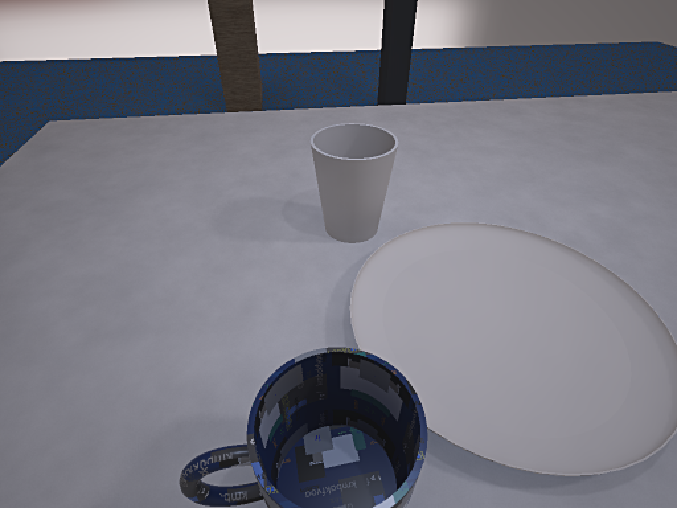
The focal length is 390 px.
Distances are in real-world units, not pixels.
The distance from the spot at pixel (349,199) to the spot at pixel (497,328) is 18 cm.
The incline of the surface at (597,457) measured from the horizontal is 23°.
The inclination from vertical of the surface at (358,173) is 7°.
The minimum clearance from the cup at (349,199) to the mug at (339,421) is 19 cm.
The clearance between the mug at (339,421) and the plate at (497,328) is 2 cm.
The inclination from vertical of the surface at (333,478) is 90°.
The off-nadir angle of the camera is 50°.
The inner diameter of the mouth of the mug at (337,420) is 8 cm.
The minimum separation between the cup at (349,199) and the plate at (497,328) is 3 cm.
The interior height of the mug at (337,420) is 8 cm.
